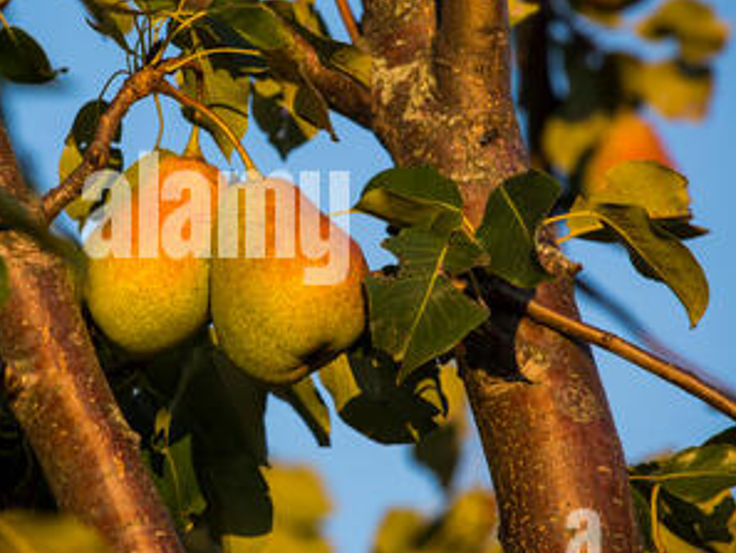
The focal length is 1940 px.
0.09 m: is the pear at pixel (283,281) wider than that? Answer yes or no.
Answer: no
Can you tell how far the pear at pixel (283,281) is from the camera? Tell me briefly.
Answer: 0.703 m, roughly.
